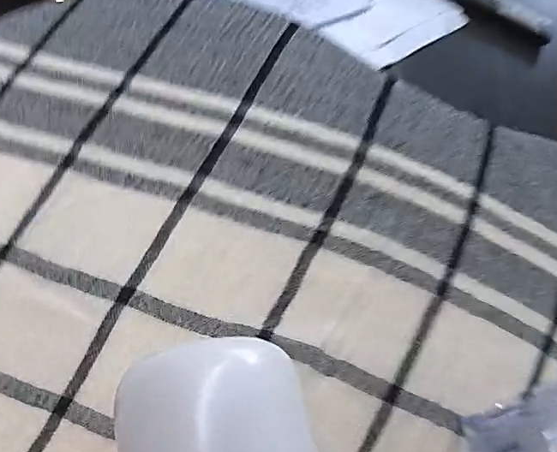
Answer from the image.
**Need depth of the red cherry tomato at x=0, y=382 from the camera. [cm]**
No red cherry tomato in view.

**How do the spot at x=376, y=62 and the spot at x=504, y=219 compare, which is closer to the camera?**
The spot at x=504, y=219.

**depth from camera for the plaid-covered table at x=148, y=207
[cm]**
22.9 cm.

